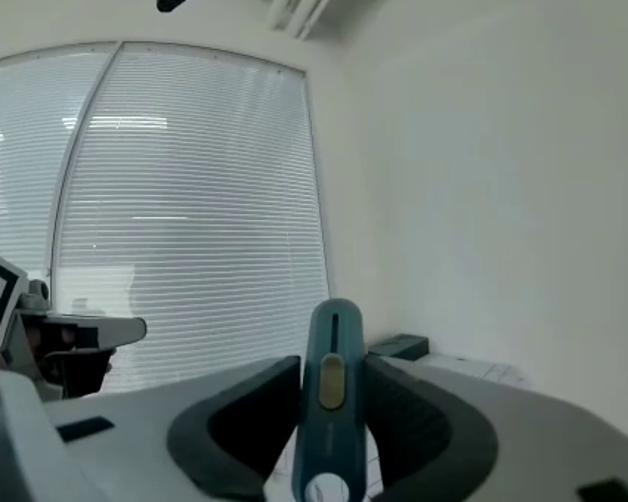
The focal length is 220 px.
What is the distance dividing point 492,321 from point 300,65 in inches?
60.74

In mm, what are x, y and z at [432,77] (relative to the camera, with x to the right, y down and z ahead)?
(461, -703, 688)

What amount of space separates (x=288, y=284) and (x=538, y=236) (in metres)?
0.860

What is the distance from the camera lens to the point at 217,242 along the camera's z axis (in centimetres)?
80.0

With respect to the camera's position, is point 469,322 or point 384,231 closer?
point 469,322

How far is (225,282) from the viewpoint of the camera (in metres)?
0.790

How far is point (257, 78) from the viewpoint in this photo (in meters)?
0.972

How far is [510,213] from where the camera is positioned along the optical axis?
20.17 inches

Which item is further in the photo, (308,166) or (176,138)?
(308,166)

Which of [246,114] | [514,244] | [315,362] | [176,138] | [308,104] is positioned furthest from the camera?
[308,104]

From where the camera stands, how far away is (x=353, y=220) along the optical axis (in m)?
1.034

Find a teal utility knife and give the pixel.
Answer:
[330, 408]

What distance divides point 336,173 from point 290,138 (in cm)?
27.8

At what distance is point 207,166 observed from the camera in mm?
821

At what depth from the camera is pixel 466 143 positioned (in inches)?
24.31

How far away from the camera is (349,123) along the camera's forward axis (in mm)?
1143

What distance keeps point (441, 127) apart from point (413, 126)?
0.474 ft

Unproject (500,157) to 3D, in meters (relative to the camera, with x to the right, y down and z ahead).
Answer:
(0.564, -0.291, 0.521)
